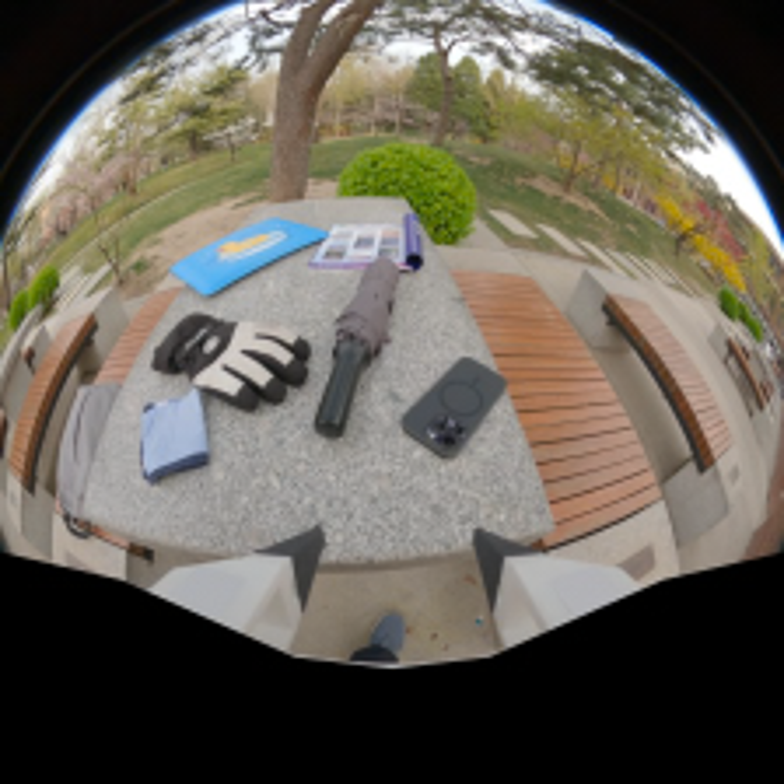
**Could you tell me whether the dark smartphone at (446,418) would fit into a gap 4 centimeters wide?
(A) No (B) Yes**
(A) No

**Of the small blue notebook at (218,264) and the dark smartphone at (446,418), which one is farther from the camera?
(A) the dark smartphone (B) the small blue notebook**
(B) the small blue notebook

